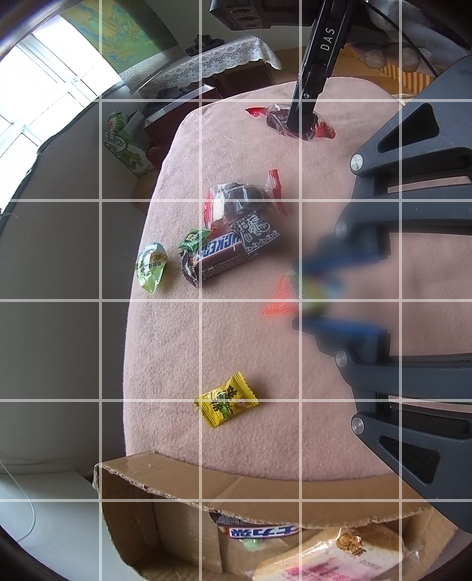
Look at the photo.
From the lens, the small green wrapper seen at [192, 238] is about 0.199 m away.
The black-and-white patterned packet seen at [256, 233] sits 0.166 m from the camera.
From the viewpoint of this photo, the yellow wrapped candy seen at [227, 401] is 0.147 m away.
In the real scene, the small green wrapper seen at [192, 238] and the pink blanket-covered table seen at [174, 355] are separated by 0.106 m, point to point.
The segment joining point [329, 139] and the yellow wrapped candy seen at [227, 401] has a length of 0.288 m.
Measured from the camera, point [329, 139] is 0.202 m away.
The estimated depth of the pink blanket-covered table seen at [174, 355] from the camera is 0.185 m.
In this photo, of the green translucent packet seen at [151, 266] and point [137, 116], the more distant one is point [137, 116].
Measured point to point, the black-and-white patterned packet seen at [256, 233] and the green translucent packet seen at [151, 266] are 0.109 m apart.
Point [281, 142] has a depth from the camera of 0.227 m.
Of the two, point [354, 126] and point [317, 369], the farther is point [354, 126].
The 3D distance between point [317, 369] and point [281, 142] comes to 0.256 m.
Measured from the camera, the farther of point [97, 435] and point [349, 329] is point [97, 435].
